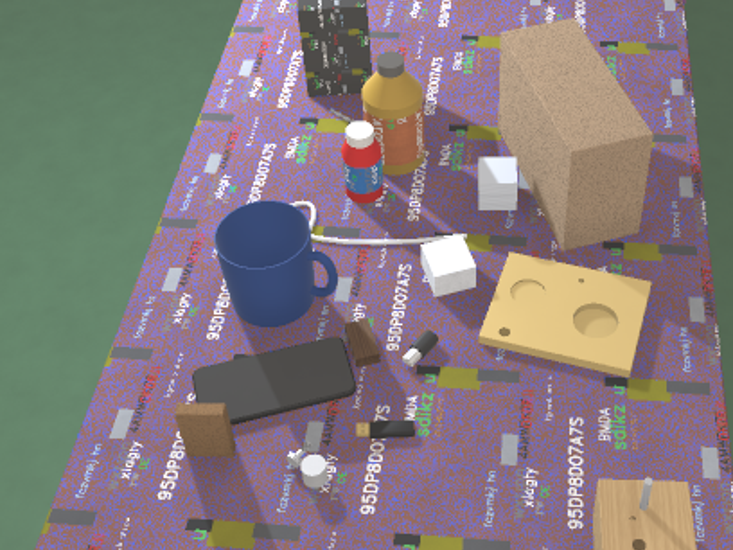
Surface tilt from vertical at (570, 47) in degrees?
90
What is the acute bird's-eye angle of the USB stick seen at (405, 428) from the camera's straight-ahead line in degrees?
85
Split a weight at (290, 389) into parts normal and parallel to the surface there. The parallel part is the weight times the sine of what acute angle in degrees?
0
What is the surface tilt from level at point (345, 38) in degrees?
90
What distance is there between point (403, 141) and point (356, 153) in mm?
68
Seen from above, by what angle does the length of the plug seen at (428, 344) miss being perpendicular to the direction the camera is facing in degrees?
50
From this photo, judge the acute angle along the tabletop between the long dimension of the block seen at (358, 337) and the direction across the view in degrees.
76
